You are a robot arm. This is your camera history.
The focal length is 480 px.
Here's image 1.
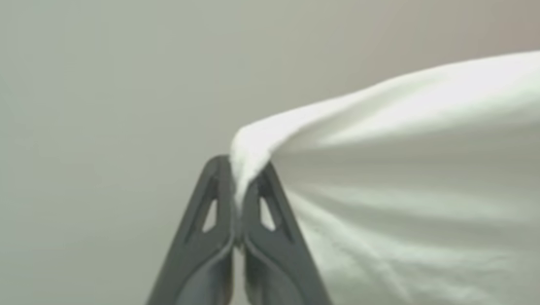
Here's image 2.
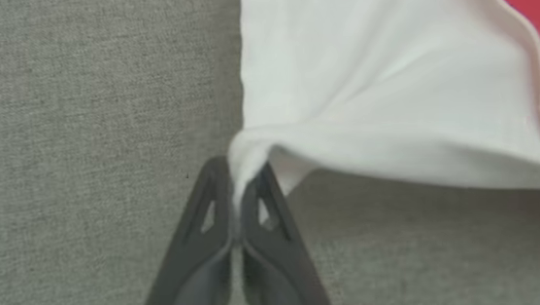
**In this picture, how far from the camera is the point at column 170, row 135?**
Approx. 0.161 meters.

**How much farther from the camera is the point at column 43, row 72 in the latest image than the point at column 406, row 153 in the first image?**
0.034 meters.

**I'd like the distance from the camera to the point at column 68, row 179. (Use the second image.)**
Approx. 0.149 meters.

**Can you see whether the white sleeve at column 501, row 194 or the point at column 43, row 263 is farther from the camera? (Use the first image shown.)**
The point at column 43, row 263.

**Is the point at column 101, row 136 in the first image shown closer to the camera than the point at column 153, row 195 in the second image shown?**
Nope.

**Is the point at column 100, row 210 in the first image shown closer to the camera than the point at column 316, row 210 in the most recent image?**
Nope.

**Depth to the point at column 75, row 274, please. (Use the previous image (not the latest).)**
Approx. 0.332 meters.

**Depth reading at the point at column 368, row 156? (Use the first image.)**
Approx. 0.124 meters.

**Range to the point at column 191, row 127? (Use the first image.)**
Approx. 0.289 meters.

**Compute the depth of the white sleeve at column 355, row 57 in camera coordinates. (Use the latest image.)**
Approx. 0.153 meters.

